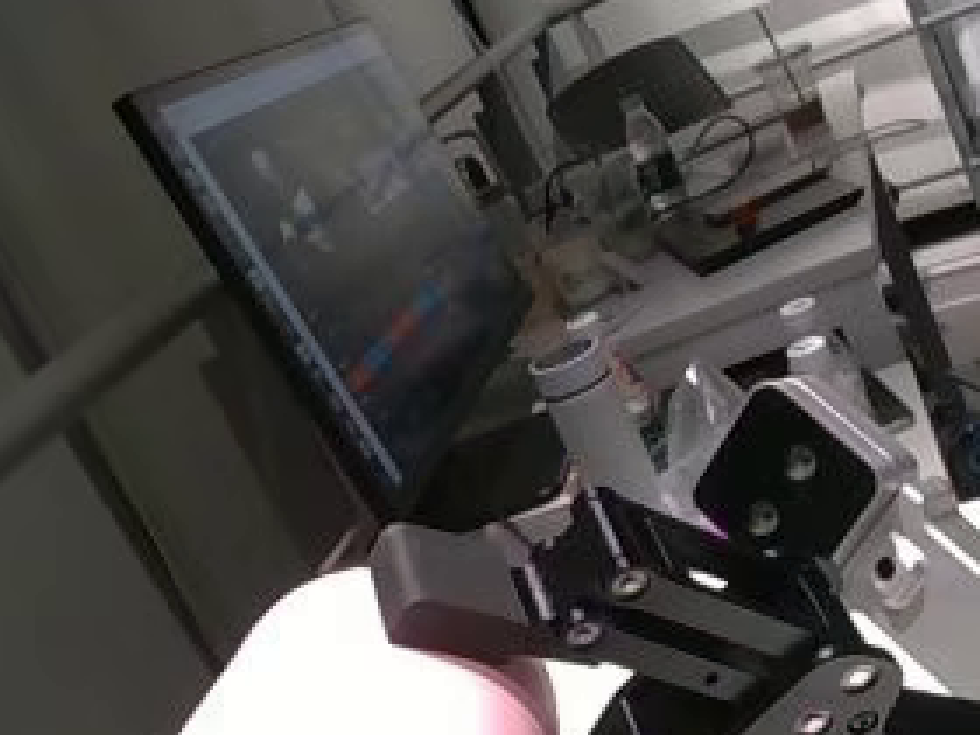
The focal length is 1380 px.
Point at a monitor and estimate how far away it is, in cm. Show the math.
Position in the image: (299, 159)
Edges: (239, 61), (460, 418)
Size in pixels = √((460 − 239)² + (418 − 61)²) = 420 px
Physical size ≈ 35.8 cm
Depth = focal length × physical size ÷ size in pixels = 1380 × 35.8 ÷ 420 = 117.6 cm
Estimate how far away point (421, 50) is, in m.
2.94
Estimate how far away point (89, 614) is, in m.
1.30
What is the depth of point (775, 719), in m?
0.21
